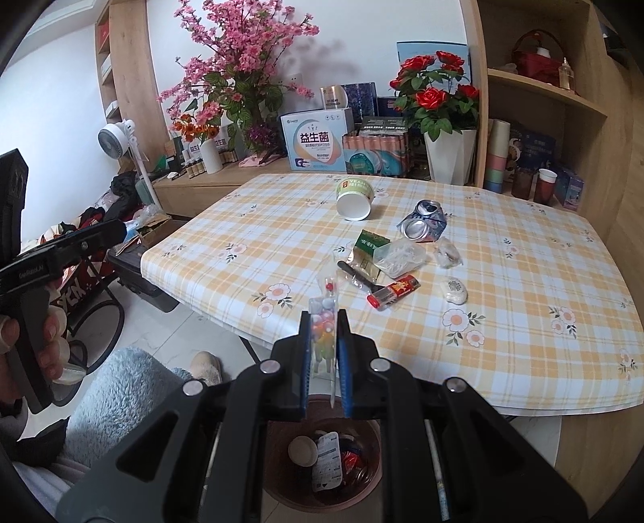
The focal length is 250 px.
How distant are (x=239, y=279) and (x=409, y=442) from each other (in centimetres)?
41.5

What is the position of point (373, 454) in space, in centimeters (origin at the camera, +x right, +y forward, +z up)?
(12.4, 45.8, -48.2)

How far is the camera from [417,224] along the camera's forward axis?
17.33 inches

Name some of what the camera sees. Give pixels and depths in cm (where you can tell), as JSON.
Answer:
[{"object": "candle pack", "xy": [323, 322]}, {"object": "table", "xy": [523, 322], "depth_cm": 25.7}, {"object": "bin", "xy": [282, 483]}]

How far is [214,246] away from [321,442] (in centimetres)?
55.4

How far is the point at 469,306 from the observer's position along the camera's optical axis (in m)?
0.304

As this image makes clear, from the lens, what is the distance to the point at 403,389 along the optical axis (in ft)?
0.216

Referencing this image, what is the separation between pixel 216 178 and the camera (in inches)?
45.75

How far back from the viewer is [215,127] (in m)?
1.110

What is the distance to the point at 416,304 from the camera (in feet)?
1.071

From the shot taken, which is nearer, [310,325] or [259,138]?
[310,325]

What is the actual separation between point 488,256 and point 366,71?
35.94 inches

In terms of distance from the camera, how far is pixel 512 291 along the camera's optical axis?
0.305m

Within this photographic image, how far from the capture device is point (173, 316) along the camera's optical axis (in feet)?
3.407

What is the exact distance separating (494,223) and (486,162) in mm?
253

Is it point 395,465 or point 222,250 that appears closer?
point 395,465

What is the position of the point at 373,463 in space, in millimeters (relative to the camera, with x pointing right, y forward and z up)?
(123, 436, -495)

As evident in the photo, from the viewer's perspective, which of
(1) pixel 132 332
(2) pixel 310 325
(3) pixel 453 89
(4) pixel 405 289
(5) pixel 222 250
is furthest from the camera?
(1) pixel 132 332
